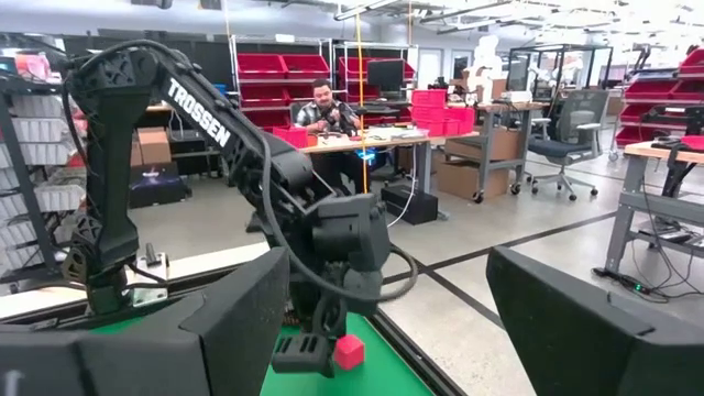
**Question:** can u tell if the red block seen at (348, 355) is left or right of gripper
Tell me briefly.
**Answer:** Left, as far as I can tell.

**Question:** how far is the red block seen at (348, 355) in front of gripper along the direction its pointing
Tell me briefly.
**Answer:** 0.256 m forward.

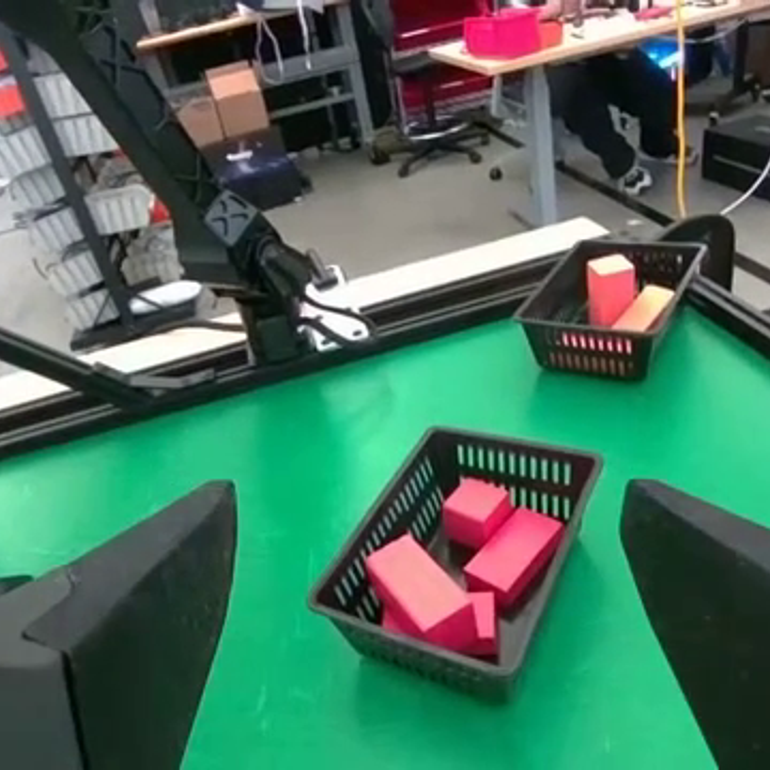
**Question:** can u tell if the small black tray seen at (546, 473) is left or right of gripper
Tell me briefly.
**Answer:** Right, as far as I can tell.

**Question:** how far is the small black tray seen at (546, 473) in front of gripper along the direction its pointing
Tell me briefly.
**Answer:** 0.274 m forward.

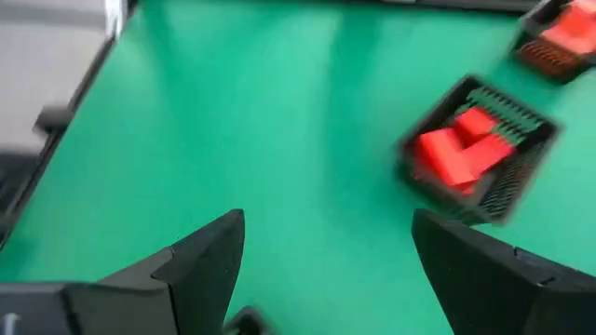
**Question:** can u tell if the red block seen at (475, 122) is left or right of gripper
Tell me briefly.
**Answer:** Right, as far as I can tell.

**Question:** how far is the small black tray seen at (499, 194) in front of gripper along the direction its pointing
Tell me briefly.
**Answer:** 0.164 m forward.

